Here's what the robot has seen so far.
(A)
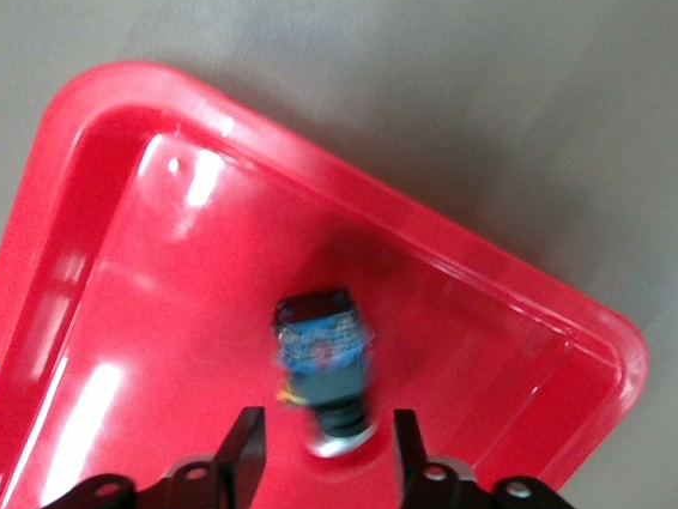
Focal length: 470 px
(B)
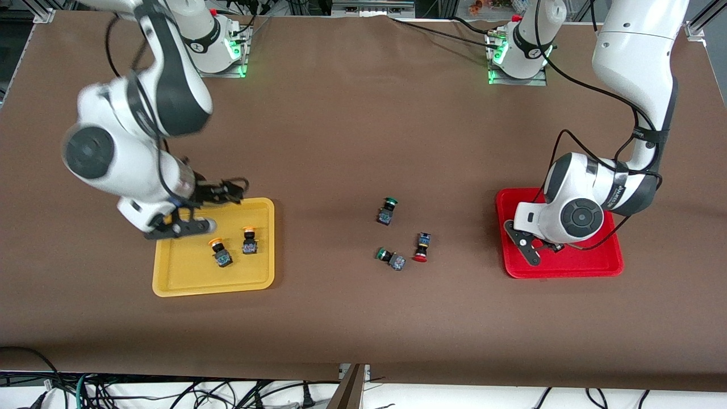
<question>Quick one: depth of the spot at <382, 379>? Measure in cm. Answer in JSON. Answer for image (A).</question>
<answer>{"value_cm": 22.7}</answer>
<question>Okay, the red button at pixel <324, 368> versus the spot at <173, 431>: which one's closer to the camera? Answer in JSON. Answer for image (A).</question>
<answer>{"value": "red button at pixel <324, 368>"}</answer>
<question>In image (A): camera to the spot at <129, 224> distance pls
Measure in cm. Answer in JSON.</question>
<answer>{"value_cm": 19.7}</answer>
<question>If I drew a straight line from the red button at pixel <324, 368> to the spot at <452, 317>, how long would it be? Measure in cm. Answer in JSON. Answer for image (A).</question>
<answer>{"value_cm": 6.7}</answer>
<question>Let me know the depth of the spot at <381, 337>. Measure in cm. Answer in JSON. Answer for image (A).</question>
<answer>{"value_cm": 21.9}</answer>
